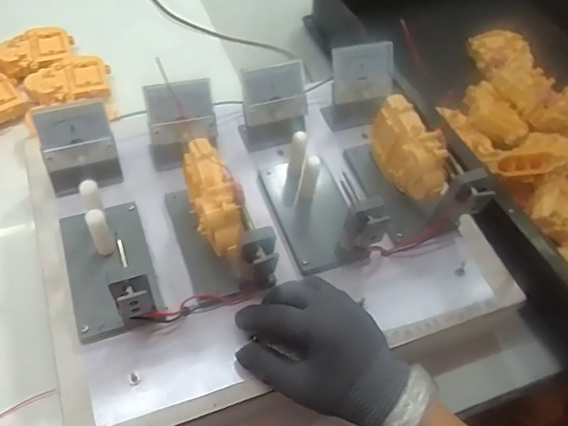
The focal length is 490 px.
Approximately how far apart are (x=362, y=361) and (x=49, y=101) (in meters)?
0.488

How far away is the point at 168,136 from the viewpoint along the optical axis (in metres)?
0.463

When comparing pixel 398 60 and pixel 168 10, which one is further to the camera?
pixel 398 60

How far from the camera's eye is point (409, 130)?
0.449 metres

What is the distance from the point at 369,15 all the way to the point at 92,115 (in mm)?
737

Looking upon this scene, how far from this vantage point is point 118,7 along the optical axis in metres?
0.771

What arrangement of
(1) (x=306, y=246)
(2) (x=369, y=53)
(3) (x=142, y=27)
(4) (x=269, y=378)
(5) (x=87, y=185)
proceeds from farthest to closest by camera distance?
(3) (x=142, y=27) > (2) (x=369, y=53) > (1) (x=306, y=246) > (5) (x=87, y=185) > (4) (x=269, y=378)

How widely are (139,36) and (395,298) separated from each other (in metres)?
0.576

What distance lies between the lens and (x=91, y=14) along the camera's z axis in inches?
30.14

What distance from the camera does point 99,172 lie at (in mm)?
468

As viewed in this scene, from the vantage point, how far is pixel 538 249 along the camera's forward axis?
0.459m

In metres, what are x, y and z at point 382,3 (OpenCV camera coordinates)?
(0.190, -0.404, 0.976)

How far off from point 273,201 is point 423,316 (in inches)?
6.69

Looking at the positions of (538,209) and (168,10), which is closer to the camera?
(538,209)

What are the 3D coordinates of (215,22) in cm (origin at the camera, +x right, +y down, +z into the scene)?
(-10.8, -29.6, 77.0)

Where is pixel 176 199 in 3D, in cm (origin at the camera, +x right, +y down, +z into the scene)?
(-10.2, -1.3, 46.2)

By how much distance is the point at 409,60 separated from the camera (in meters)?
0.996

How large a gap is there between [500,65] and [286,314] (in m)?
0.530

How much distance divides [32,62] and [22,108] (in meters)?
0.074

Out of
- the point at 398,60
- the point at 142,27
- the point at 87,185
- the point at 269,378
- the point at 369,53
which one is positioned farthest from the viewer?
the point at 398,60

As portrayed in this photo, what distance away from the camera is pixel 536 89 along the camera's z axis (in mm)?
634

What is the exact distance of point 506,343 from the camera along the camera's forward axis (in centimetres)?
50.3

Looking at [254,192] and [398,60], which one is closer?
[254,192]
